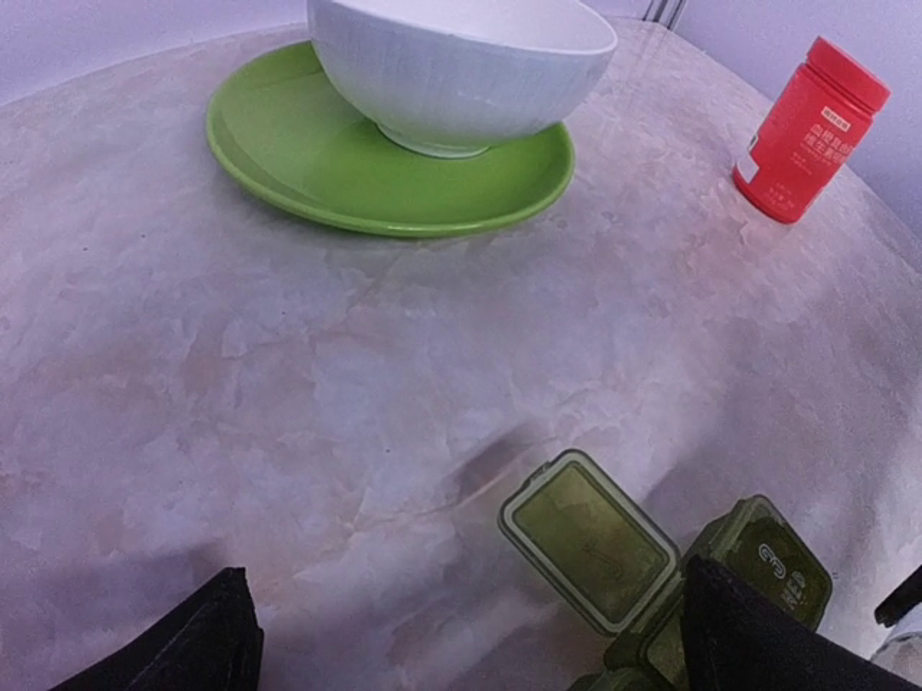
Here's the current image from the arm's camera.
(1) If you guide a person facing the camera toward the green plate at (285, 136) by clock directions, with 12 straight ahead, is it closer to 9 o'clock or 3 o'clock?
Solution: 3 o'clock
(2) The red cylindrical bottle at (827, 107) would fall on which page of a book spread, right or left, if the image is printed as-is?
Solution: right
